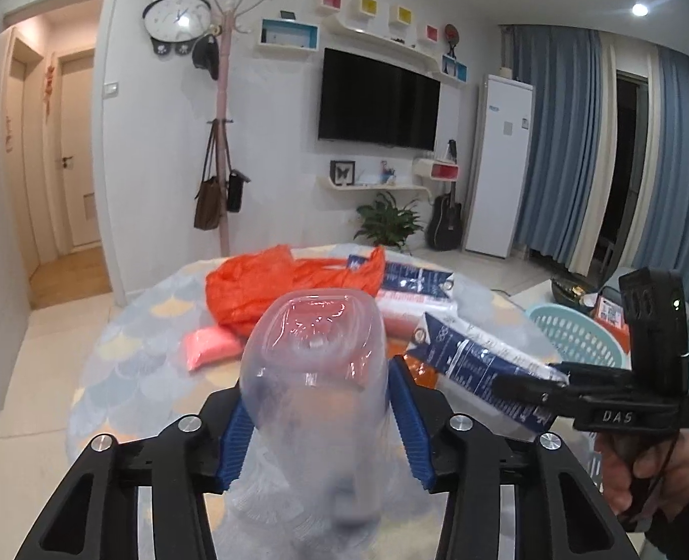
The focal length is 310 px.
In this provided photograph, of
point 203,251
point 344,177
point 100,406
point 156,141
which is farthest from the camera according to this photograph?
point 344,177

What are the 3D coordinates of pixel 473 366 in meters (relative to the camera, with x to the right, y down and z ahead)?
(0.098, 0.065, 0.215)

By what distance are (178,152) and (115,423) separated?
1.630 metres

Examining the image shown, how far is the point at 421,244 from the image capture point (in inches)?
109.16

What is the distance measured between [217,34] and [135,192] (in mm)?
955

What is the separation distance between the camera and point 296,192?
6.321ft

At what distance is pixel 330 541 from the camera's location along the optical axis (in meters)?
0.149

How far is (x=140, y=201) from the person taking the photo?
1.403 metres

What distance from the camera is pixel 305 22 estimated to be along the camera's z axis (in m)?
1.414

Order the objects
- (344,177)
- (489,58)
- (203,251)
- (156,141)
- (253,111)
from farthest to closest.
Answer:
1. (489,58)
2. (344,177)
3. (203,251)
4. (253,111)
5. (156,141)

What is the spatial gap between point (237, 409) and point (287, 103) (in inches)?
76.09

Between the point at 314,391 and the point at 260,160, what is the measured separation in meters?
1.850

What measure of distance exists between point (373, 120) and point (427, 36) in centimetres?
98.5

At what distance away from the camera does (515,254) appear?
2897 millimetres

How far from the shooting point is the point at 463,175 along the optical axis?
107.37 inches

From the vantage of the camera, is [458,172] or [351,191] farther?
[458,172]

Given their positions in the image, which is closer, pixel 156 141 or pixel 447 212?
pixel 156 141

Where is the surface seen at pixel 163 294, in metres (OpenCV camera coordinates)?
(-0.255, 0.020, 0.382)

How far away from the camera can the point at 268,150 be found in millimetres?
1708

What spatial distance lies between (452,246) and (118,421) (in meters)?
2.961

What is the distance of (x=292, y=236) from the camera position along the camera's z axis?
2046 millimetres

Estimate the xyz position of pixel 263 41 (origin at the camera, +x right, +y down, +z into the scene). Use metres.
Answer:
(-0.439, -1.377, 1.342)

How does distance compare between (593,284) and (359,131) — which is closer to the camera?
(359,131)
